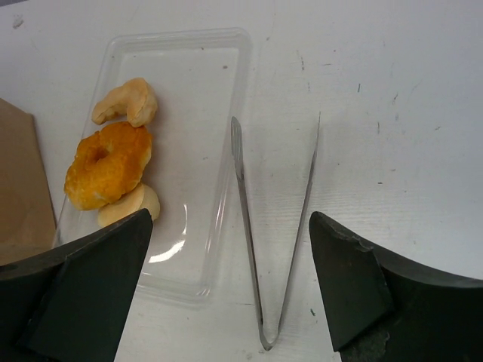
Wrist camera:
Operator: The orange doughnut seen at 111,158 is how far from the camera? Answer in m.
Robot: 0.357 metres
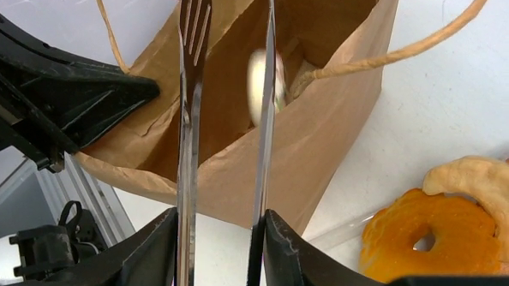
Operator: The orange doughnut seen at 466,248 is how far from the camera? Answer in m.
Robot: 0.317 metres
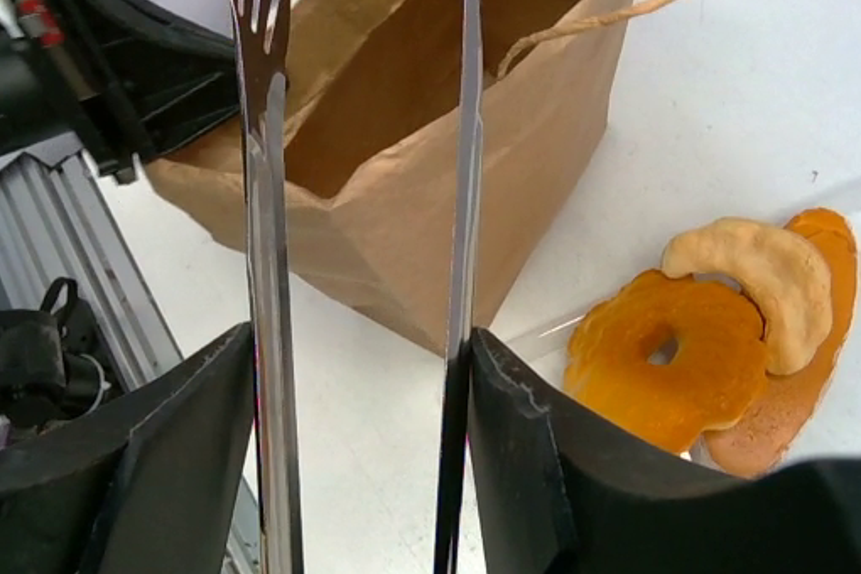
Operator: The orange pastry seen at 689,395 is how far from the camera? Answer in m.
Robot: 0.407 metres
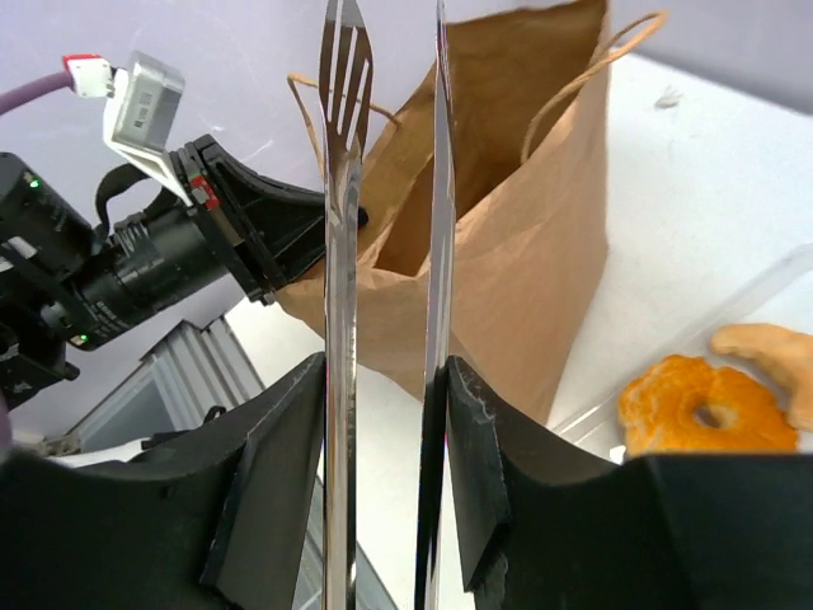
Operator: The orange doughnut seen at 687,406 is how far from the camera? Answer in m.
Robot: 0.428 metres
